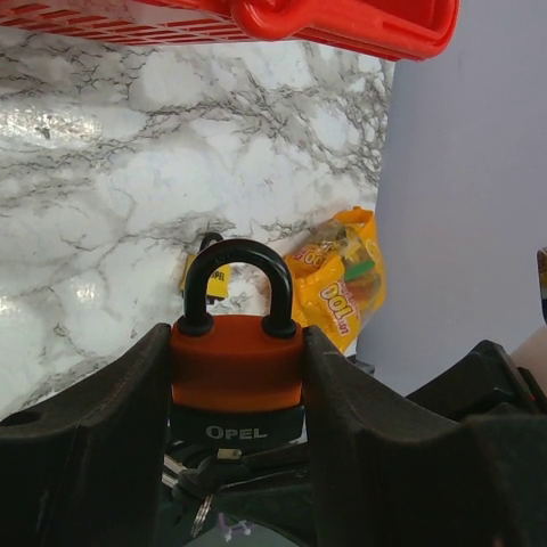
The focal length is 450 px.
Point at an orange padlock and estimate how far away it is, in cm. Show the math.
Location: (236, 386)
Endpoints: (237, 239), (237, 447)
Apparent span = 447 - 239 = 208 px
Actual span ≈ 6.3 cm
Depth = focal length * actual span / apparent span = 450 * 6.3 / 208 = 13.6 cm
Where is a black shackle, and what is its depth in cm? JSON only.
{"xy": [195, 324], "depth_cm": 13.4}
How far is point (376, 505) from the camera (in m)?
0.062
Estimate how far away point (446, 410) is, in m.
0.170
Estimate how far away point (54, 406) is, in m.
0.082
